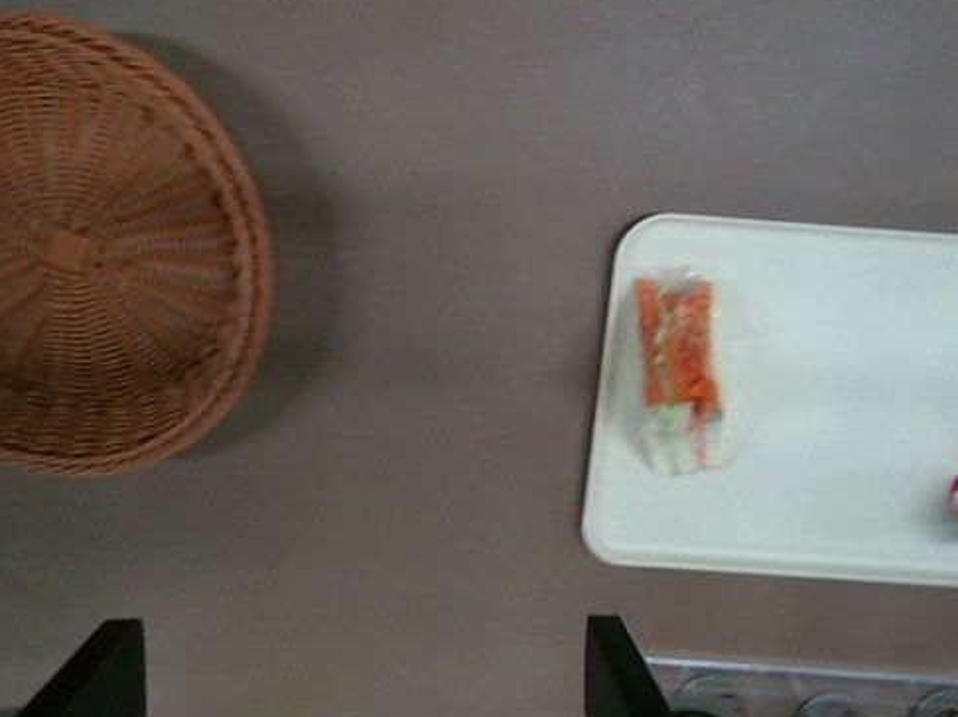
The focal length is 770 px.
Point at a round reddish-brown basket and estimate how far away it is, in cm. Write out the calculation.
Position in the image: (46, 241)
Endpoints: (57, 18), (57, 471)
Apparent span = 471 - 18 = 453 px
Real span: about 29.0 cm
Depth = focal length * real span / apparent span = 770 * 29.0 / 453 = 49.3 cm
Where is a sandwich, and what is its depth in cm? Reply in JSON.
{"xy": [681, 373], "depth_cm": 45.1}
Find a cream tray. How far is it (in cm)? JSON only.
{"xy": [864, 477], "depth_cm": 55.8}
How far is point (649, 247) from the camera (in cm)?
51.3
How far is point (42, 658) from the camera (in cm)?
62.2
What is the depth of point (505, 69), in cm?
48.8
